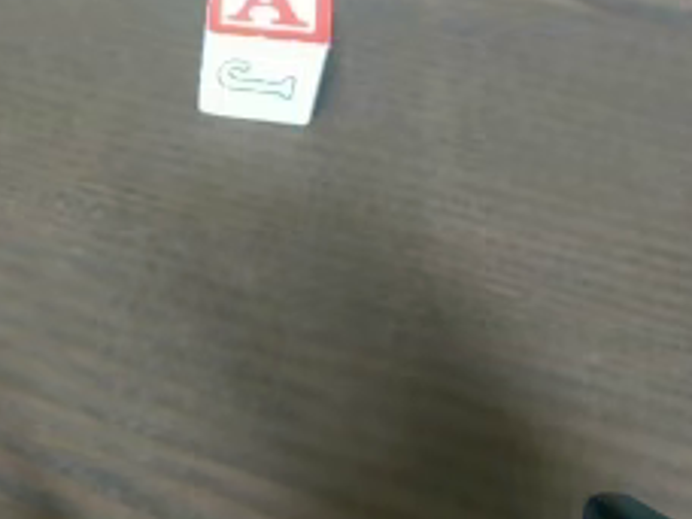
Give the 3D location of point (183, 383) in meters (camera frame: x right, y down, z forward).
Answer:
(-0.036, 0.027, 0.217)

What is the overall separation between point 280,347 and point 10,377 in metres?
0.061

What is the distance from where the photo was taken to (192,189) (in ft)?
0.804

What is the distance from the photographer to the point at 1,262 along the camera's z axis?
22.4 centimetres

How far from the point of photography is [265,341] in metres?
0.227

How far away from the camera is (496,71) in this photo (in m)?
0.285

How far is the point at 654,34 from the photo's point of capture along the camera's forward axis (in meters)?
0.304

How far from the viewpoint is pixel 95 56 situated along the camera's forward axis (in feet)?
0.862

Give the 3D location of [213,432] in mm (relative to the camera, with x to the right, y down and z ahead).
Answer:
(-29, 37, 213)

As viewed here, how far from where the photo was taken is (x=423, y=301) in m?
0.241

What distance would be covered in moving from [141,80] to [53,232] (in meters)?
0.054

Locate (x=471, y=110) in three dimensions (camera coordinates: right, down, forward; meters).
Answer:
(0.031, -0.040, 0.276)

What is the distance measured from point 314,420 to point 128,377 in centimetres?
4.1

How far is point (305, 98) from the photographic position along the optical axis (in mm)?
252

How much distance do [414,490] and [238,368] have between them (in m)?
0.044

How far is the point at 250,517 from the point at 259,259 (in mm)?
62

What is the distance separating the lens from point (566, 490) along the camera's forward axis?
22.4 cm
